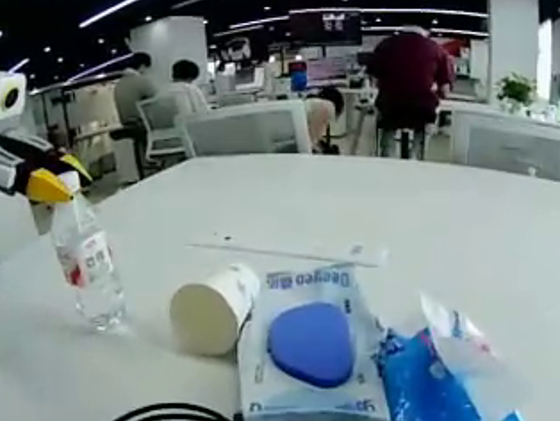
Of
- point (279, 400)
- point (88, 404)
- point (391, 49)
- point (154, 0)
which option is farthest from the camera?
point (154, 0)

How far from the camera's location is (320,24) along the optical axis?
315.3 cm

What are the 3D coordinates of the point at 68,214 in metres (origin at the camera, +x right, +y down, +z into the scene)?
(-0.212, -0.007, 0.338)

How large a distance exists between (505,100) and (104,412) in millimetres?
3629

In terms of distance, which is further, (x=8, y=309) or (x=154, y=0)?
(x=154, y=0)

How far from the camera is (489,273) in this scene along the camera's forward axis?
42.9 cm

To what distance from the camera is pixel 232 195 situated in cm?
82.1

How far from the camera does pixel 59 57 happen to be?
16.791 feet

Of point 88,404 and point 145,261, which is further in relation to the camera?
point 145,261

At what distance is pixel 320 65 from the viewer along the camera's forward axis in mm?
3561

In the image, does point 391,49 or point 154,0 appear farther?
point 154,0

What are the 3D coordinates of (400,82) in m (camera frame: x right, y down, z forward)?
(0.796, -0.917, 2.425)

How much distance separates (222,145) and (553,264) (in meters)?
1.068

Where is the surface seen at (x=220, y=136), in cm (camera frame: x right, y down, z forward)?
(-20.3, -25.8, 126.7)

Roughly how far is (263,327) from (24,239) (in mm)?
2136

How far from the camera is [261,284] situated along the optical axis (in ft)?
1.370

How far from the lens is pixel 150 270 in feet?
1.734

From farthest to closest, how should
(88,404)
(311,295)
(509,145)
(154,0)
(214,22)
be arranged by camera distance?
(214,22) → (154,0) → (509,145) → (311,295) → (88,404)

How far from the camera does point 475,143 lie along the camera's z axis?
3.052ft

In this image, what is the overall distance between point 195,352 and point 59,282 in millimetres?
335

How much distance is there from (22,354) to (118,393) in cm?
18.5

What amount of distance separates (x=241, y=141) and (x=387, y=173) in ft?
1.809

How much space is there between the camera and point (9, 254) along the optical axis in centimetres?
174.7
